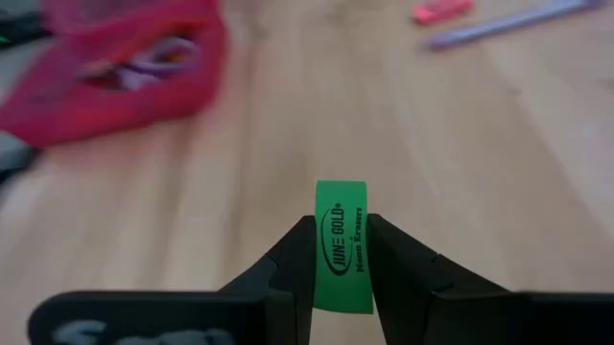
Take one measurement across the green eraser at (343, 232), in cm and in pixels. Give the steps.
Real span ≈ 4.5 cm
Edge pixels: (343, 180), (343, 312)
Span in pixels = 312 - 180 = 132 px
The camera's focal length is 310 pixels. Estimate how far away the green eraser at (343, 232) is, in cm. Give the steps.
Depth = focal length · real span / span in pixels = 310 · 4.5 / 132 = 10.6 cm
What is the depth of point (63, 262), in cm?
21.6
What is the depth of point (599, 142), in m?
0.170
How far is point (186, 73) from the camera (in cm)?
25.1
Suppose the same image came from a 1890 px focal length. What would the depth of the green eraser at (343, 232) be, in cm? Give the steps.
Depth = focal length · real span / span in pixels = 1890 · 4.5 / 132 = 64.4 cm
